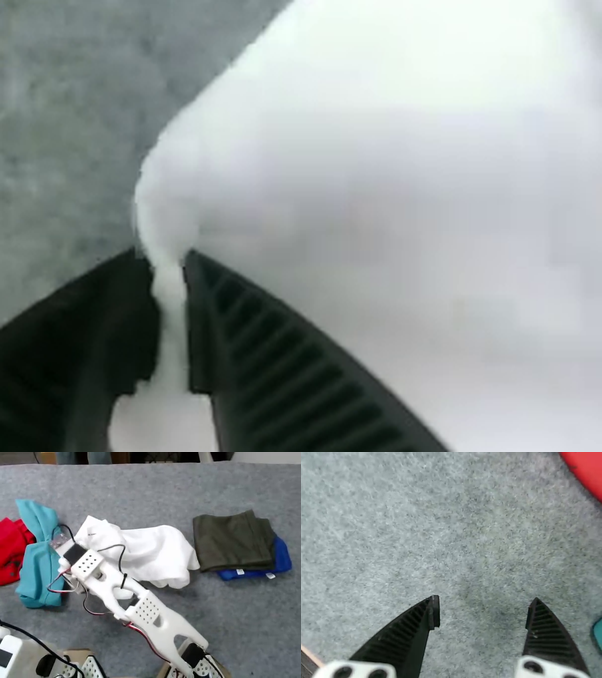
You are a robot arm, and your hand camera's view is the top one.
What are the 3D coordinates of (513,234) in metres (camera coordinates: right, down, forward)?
(0.029, 0.001, 0.129)

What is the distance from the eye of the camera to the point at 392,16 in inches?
4.38

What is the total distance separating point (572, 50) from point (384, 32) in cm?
2.4

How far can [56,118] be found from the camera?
0.384ft

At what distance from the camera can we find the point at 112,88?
115 mm

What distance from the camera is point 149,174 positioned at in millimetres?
121

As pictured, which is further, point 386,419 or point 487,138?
point 487,138

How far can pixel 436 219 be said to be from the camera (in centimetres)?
12.7

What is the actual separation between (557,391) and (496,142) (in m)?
0.045

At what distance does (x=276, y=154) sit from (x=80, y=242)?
0.032m

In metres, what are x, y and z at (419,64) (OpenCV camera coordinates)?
(0.015, -0.020, 0.115)

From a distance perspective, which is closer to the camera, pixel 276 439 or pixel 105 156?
pixel 276 439

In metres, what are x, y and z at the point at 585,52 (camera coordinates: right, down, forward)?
(0.035, -0.022, 0.115)

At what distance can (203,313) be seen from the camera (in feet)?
0.383

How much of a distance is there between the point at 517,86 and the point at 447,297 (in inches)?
1.31

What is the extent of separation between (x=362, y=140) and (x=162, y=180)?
0.027 metres

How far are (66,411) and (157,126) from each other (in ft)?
0.130

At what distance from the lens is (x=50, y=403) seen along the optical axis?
0.098 m

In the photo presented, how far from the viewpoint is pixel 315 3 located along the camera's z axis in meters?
0.110

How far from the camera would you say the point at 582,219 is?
0.129 meters
